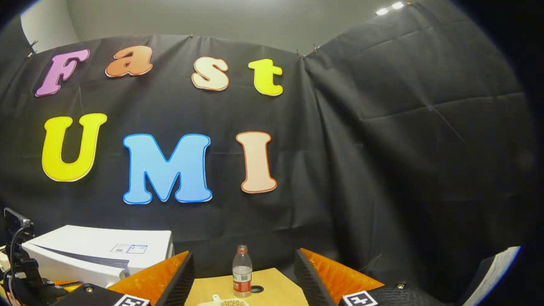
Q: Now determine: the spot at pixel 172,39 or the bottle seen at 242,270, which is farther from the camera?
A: The spot at pixel 172,39.
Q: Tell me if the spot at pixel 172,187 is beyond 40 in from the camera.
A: Nope.
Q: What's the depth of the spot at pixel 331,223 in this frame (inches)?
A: Roughly 34.3 in.
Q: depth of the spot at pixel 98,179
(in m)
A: Roughly 0.521 m.
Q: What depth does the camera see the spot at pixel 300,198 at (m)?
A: Roughly 0.889 m.
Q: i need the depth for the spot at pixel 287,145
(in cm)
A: Roughly 94.2 cm.
